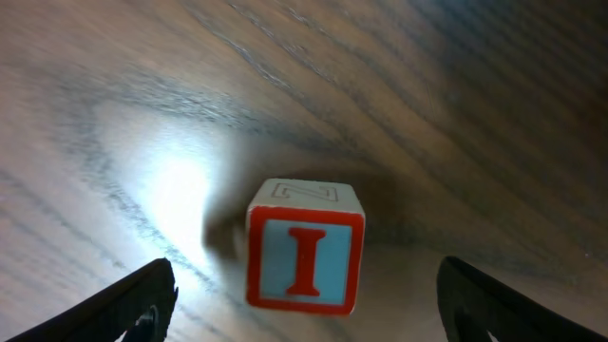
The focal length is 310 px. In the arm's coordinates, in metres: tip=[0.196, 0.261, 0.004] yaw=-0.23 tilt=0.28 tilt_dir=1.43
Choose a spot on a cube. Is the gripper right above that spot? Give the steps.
Cube: at (305, 213)
Spot straight below the gripper: (300, 282)
Error right in the picture ≈ 0.001 m
Error up in the picture ≈ 0.025 m
Picture right, in the arm's axes = (cos(yaw), sin(yaw)) = (cos(-0.23), sin(-0.23)) = (0.974, -0.228)
Picture up, in the arm's axes = (-sin(yaw), cos(yaw)) = (0.228, 0.974)
Move = error right × picture right + error up × picture up = 0.001 × (0.974, -0.228) + 0.025 × (0.228, 0.974) = (0.007, 0.024) m
Target = tip + move = (0.196, 0.261) + (0.007, 0.024) = (0.203, 0.285) m
Length of the move = √(0.007² + 0.024²) = 0.025 m
Lined up (within 0.02 m)? 0.025 ≥ 0.02, so no
